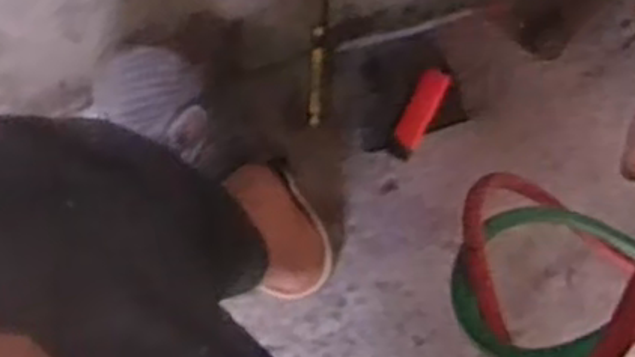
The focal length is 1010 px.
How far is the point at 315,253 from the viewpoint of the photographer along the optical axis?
2.760ft

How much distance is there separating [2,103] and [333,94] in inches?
11.80

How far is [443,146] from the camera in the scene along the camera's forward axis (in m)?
0.872

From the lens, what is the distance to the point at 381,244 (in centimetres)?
87.5

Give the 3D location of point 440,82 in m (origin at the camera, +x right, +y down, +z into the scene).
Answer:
(0.099, -0.078, 0.811)

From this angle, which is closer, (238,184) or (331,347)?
(238,184)

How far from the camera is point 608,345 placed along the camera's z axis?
384 millimetres

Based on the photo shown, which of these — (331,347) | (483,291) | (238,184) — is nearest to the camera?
(483,291)

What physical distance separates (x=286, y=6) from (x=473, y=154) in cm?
20.7

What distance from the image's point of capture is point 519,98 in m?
0.841

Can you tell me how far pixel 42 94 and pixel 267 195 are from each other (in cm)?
24.2

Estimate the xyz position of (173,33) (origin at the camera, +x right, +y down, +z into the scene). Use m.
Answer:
(-0.127, -0.128, 0.896)

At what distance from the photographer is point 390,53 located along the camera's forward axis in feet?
2.850

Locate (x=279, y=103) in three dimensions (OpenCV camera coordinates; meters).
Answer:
(-0.033, -0.066, 0.879)

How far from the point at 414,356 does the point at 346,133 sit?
8.05 inches

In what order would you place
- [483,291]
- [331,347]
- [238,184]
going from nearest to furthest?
[483,291] < [238,184] < [331,347]

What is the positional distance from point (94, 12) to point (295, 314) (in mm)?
321

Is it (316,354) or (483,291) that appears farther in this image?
(316,354)

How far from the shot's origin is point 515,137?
852mm

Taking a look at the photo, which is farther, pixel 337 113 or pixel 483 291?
pixel 337 113

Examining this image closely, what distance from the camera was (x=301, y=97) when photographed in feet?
2.868

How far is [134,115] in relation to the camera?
833 millimetres

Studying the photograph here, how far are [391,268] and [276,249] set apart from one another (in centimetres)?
11.6
